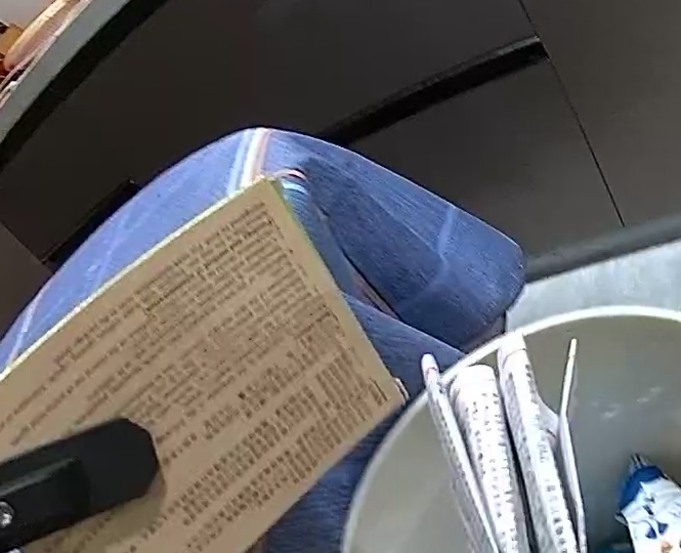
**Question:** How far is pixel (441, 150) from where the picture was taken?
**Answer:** 89.4 centimetres or so.

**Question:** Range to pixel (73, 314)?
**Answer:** Looks like 14.2 centimetres.

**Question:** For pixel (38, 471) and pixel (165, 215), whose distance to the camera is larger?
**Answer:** Pixel (165, 215) lies farther out.

